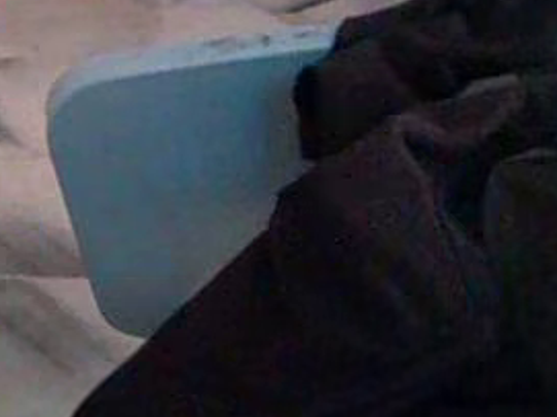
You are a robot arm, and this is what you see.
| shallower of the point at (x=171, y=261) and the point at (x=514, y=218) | The point at (x=514, y=218) |
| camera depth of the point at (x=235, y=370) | 0.27 meters |
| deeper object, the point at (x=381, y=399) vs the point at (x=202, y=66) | The point at (x=202, y=66) |
